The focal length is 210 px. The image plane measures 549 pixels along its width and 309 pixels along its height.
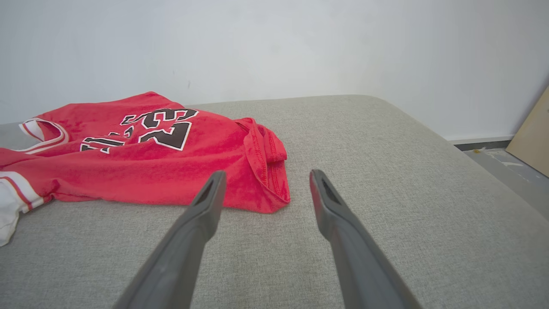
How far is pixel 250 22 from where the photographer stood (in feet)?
1.812

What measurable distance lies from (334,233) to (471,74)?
969 millimetres

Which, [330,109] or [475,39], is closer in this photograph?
[330,109]

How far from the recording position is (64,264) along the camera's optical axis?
17.9cm

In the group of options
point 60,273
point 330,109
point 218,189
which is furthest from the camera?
point 330,109

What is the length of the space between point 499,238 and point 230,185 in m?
0.273

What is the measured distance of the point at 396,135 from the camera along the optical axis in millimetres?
340

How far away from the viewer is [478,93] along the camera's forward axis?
0.749 meters

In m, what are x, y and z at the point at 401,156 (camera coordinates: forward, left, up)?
(0.291, -0.179, -0.004)

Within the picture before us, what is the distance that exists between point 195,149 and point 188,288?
217 millimetres

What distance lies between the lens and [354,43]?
61.1cm

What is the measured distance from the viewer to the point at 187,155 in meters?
0.260

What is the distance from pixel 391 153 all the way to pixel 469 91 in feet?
2.429

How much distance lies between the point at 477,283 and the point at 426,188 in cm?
10.4

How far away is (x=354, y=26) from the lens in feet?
1.925

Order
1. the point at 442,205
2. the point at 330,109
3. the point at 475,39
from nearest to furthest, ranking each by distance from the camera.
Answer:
the point at 442,205 < the point at 330,109 < the point at 475,39

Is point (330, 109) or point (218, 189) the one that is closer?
point (218, 189)

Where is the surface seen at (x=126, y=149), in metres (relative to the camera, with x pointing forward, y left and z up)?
(0.253, 0.178, 0.005)

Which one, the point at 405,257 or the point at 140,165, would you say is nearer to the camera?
the point at 405,257

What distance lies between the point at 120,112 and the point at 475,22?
983 mm

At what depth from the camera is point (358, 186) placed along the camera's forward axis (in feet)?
0.804

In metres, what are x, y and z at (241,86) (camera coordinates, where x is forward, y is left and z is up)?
(0.642, 0.098, 0.205)

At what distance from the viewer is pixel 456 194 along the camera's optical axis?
0.780ft
